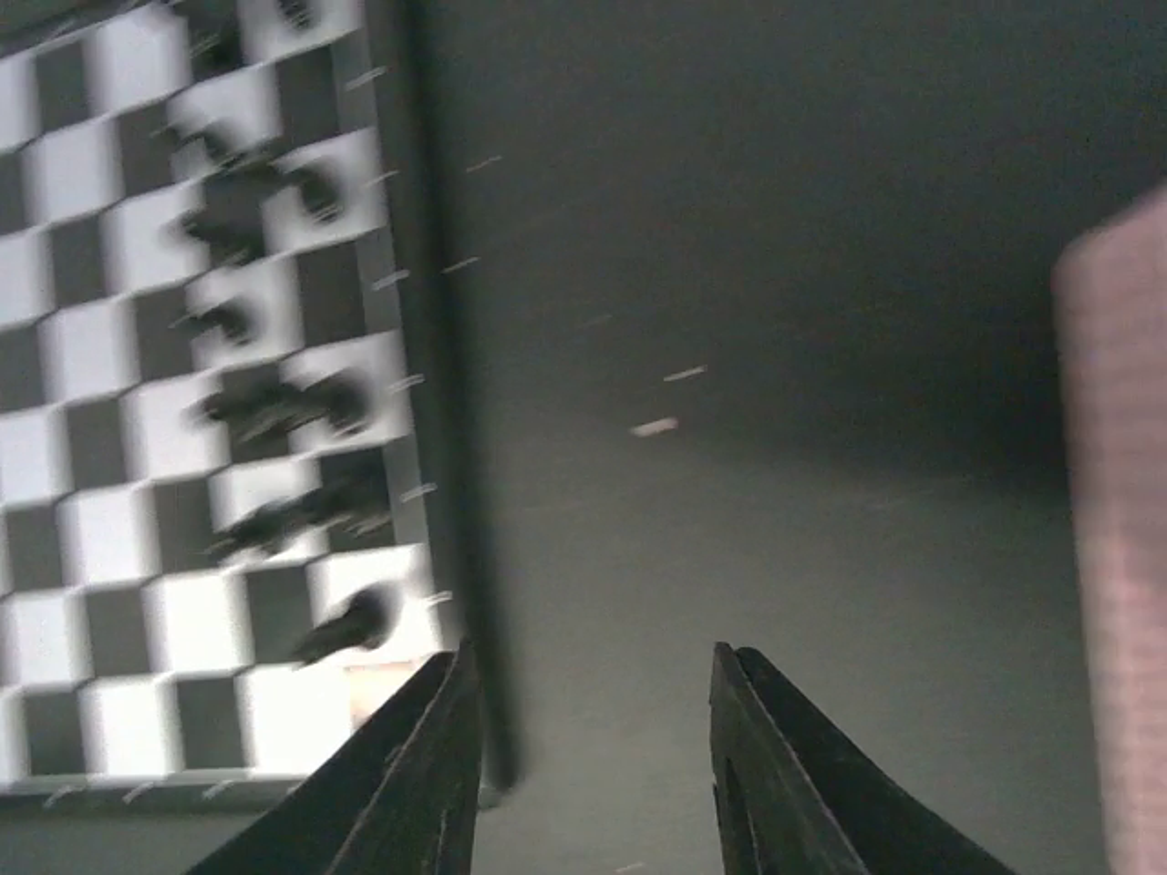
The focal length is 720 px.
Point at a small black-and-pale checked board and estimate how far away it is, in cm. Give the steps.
Position in the image: (152, 684)
Endpoints: (221, 70), (221, 806)
Size in the image = 806 - 70 = 736 px
Physical size ~ 23.6 cm
Depth = focal length * physical size / size in the image = 720 * 23.6 / 736 = 23.1 cm
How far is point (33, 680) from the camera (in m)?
0.243
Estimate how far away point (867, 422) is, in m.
0.192
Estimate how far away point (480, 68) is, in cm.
22.4
